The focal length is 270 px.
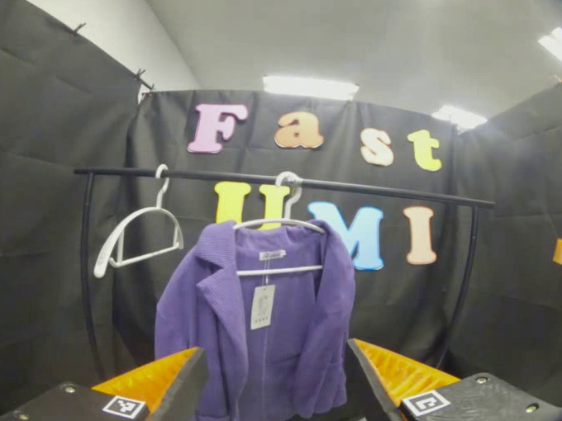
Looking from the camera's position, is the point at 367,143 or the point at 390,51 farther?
the point at 390,51

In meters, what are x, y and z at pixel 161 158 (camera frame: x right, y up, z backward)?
(-0.589, 0.295, -1.193)

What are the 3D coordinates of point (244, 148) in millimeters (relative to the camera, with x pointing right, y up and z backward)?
(-180, 353, -1268)

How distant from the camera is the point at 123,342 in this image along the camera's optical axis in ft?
3.248

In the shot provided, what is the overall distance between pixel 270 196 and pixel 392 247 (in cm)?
61.1

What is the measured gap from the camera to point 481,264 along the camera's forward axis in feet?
2.818

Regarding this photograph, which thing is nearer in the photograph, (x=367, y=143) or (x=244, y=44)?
(x=367, y=143)

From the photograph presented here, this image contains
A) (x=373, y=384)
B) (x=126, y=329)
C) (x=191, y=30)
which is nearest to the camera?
(x=373, y=384)

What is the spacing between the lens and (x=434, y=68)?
1.996 meters

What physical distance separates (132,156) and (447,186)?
59.64 inches

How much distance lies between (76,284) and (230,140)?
3.497 feet

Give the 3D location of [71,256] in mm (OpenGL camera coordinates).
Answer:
(-868, -214, -829)

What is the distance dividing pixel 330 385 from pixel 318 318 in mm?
220

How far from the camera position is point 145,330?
102.1cm

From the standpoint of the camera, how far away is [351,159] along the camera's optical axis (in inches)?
45.12

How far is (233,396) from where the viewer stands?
1.091ft

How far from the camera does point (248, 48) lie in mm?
2173

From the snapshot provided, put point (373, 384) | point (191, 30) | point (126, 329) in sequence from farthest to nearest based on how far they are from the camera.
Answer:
point (191, 30), point (126, 329), point (373, 384)

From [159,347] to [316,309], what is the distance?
30.2 centimetres

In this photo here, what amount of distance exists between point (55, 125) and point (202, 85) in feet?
8.164

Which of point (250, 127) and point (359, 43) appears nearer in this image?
point (250, 127)

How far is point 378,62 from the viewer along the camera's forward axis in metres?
2.164

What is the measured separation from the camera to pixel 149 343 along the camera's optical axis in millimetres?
1013
